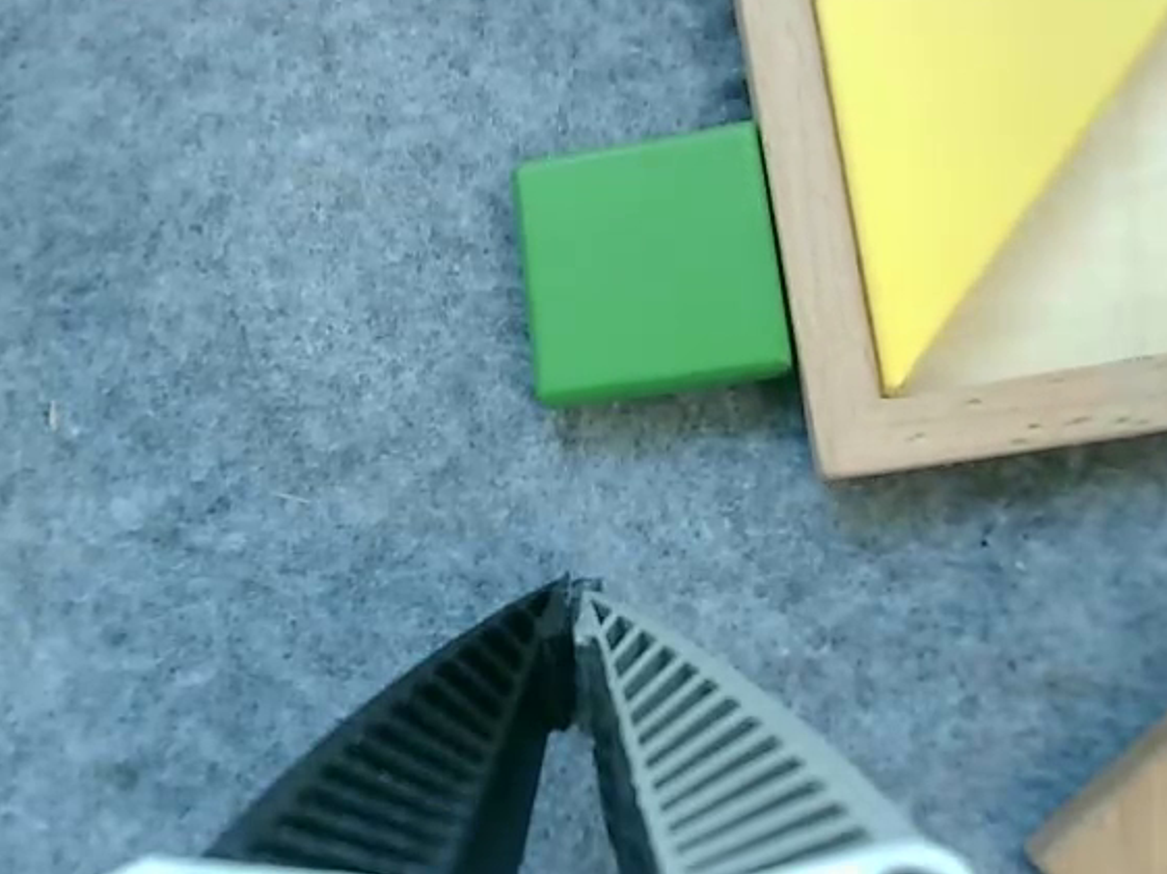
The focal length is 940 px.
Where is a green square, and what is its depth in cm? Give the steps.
Pixel: (650, 260)
Edge pixels: (524, 285), (772, 247)
Size in pixels = sqrt((772 - 524)^2 + (285 - 247)^2) = 251 px
Actual size ≈ 3.3 cm
Depth = focal length * actual size / size in pixels = 940 * 3.3 / 251 = 12.4 cm
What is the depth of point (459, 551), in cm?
13.4
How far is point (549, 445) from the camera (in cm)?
13.3
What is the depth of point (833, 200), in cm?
12.2
